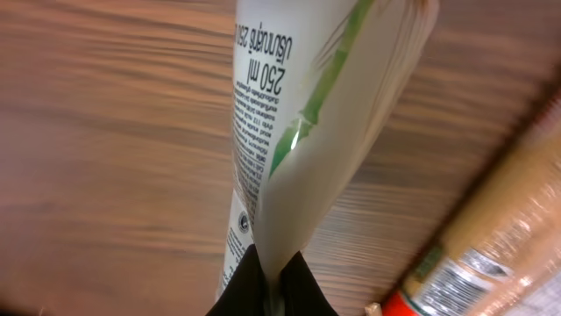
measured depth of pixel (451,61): 13.7 cm
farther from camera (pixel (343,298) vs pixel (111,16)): pixel (343,298)
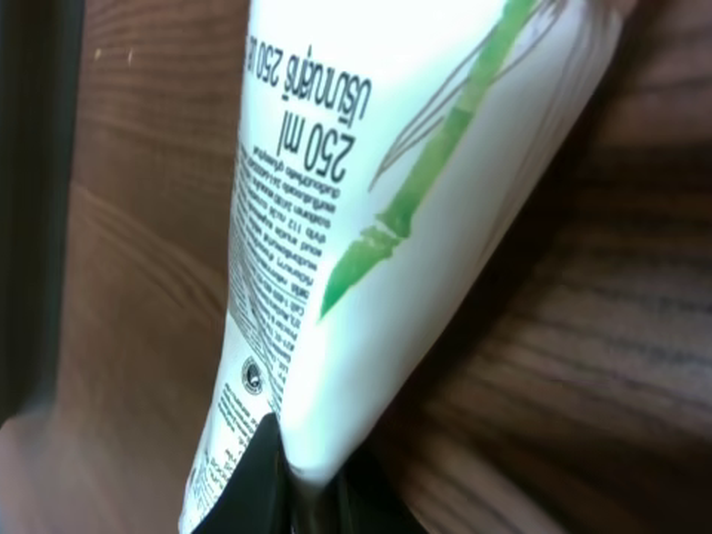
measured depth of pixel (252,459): 7.2 cm
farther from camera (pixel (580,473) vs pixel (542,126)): pixel (580,473)
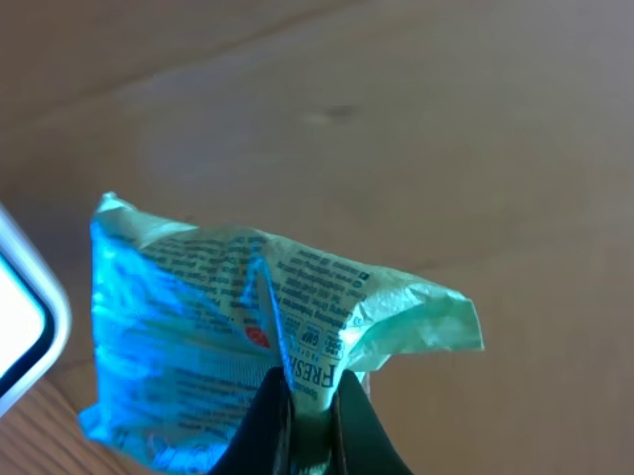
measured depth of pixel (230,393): 10.3 cm
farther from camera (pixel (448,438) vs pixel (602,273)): pixel (448,438)
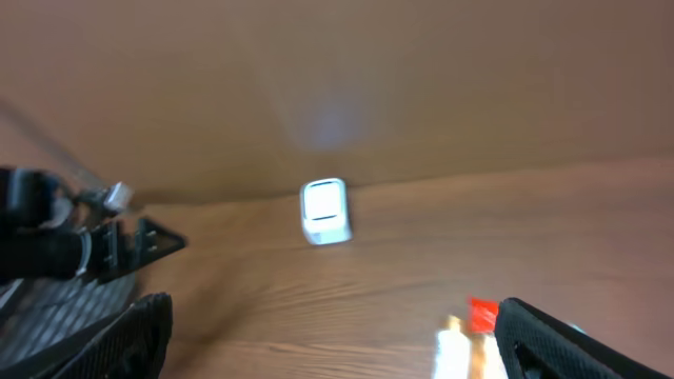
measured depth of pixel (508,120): 66.5 cm
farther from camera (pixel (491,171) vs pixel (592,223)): pixel (491,171)
